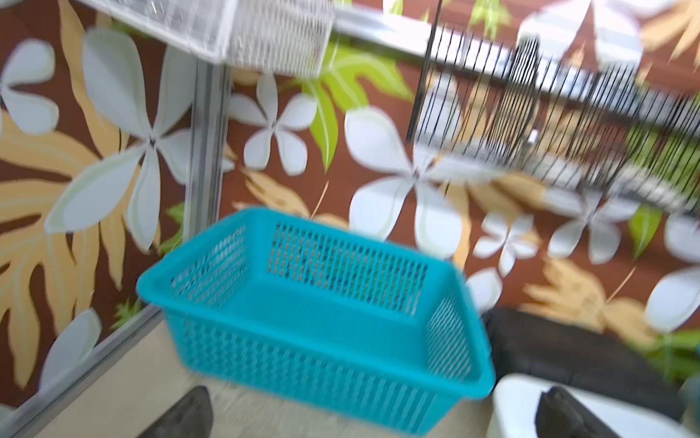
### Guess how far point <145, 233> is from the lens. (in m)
0.474

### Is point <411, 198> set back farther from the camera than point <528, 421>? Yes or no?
yes

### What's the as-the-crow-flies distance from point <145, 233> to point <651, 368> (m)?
0.721

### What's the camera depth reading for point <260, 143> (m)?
0.541

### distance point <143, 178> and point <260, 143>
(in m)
0.165

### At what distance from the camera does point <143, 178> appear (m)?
0.442

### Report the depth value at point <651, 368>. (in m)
0.447

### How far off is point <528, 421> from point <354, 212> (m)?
0.349

